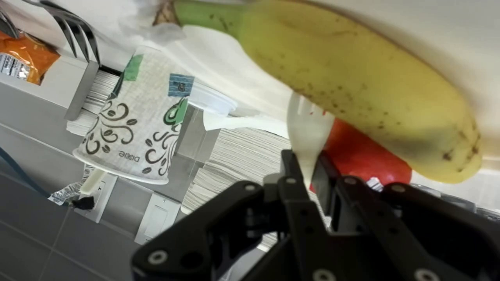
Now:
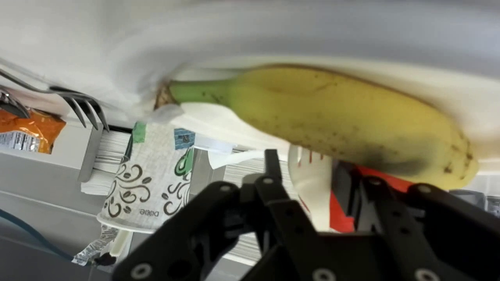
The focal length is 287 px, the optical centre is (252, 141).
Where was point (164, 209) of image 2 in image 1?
[146, 156]
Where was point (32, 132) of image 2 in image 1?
[22, 59]
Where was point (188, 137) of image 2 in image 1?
[184, 86]
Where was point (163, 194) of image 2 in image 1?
[147, 140]
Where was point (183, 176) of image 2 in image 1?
[171, 126]
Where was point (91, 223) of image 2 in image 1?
[75, 167]
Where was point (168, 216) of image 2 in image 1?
[149, 164]
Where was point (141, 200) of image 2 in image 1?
[123, 141]
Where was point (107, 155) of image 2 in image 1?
[98, 97]
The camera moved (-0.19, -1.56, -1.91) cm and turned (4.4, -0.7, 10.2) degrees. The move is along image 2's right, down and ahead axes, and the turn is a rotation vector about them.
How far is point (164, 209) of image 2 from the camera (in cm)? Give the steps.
In image 1: (146, 156)
Lens distortion: small
Without the rotation = (146, 156) rotated by (-4.4, 0.7, -10.2) degrees = (155, 196)
Parallax in y = 196 - 209 = -13 px
Pixels from centre = 196 - 141 = 55 px
Depth = (focal length * move down - pixels from centre * move ahead) / parallax = (287 * (-1.56) - 55 * (-1.91)) / (-13) = (-447.72 - (-105.05)) / (-13) = -342.67 / (-13) = 26.4 cm
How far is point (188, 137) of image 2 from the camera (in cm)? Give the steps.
In image 1: (184, 86)
Lens distortion: small
Without the rotation = (184, 86) rotated by (-4.4, 0.7, -10.2) degrees = (182, 121)
Parallax in y = 121 - 137 = -16 px
Pixels from centre = 121 - 141 = -20 px
Depth = (focal length * move down - pixels from centre * move ahead) / parallax = (287 * (-1.56) - (-20) * (-1.91)) / (-16) = (-447.72 - 38.2) / (-16) = -485.92 / (-16) = 30.4 cm
